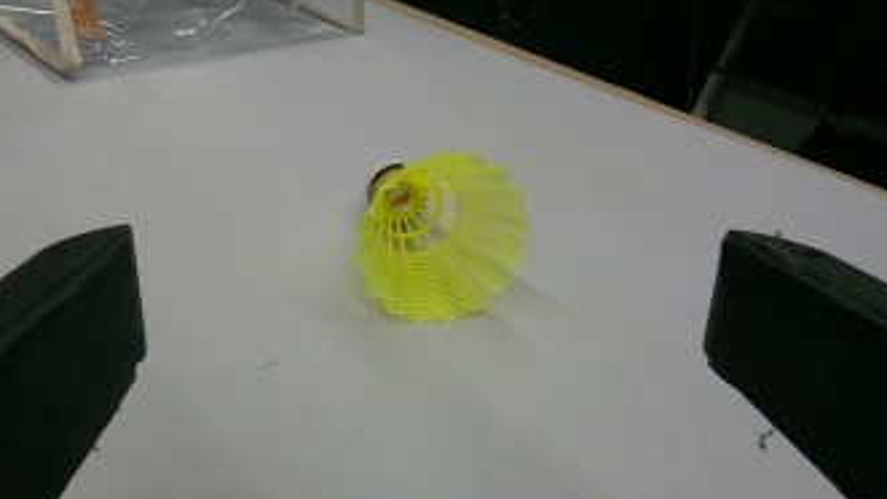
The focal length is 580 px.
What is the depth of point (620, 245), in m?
0.282
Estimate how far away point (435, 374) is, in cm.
19.8
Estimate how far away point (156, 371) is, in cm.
18.2
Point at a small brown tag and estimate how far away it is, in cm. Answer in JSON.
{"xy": [81, 4], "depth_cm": 36.2}
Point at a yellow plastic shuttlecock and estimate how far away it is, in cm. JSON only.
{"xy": [443, 229], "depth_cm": 25.9}
